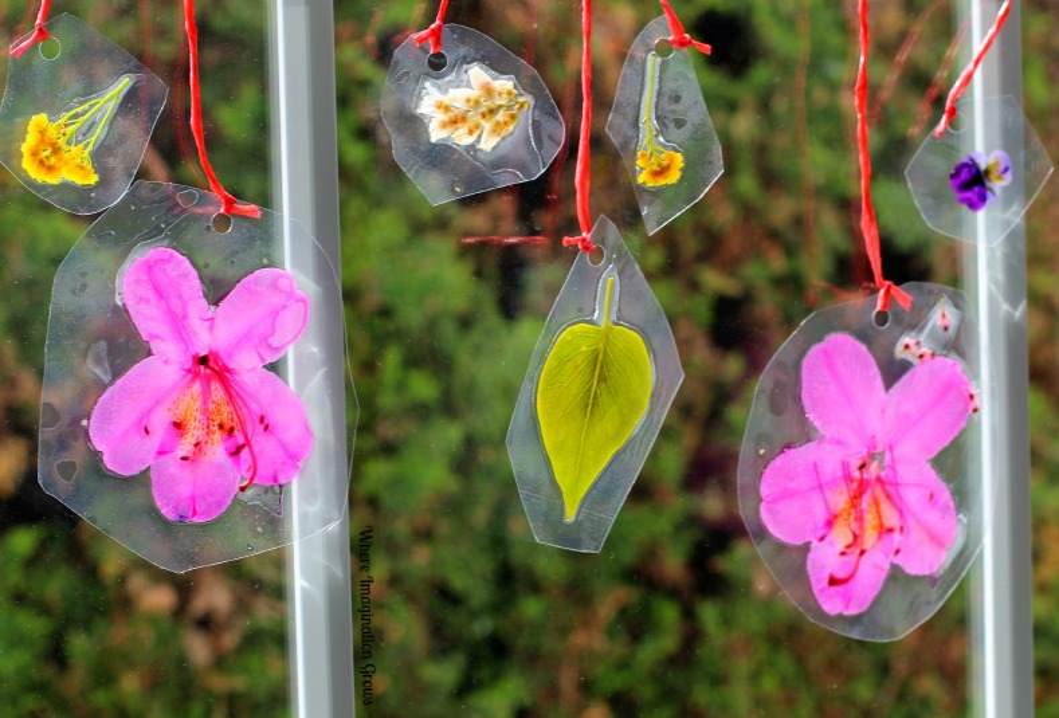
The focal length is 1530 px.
**Question:** Find out if the yellow pressed flower seen at (652, 145) is farther than 20 centimetres from the camera
**Answer:** Yes

**Question:** Is the green pressed leaf seen at (591, 400) nearer than 30 centimetres to the camera or not?
**Answer:** No

**Question:** Tell me the distance from the viewpoint to the hexagonal plastic shape seen at (121, 346). (Unit: centimeters) Roughly is fine. Write numbers in words.
**Answer:** Thirty-nine centimetres

**Question:** What depth would a depth sensor at the camera report for the transparent film seen at (192, 381) in centimeters? Roughly is fine. Write numbers in words.
**Answer:** Thirty-nine centimetres

**Question:** What's the range from the camera to the pink azalea flower seen at (866, 471) in centimeters? Roughly is fine. Write numbers in words.
**Answer:** Forty-two centimetres

**Question:** Tell me the distance between the camera and the spot at pixel (930, 482). (Unit: centimeters) Roughly is fine. Write numbers in words.
**Answer:** Forty-three centimetres

**Question:** At what distance from the camera does the spot at pixel (391, 332) appear in centimeters? Roughly is fine. Write numbers in words.
**Answer:** Forty-two centimetres

**Question:** Depth estimate for the spot at pixel (203, 223), please. (Unit: centimeters) Roughly is fine. Write numbers in words.
**Answer:** Thirty-nine centimetres

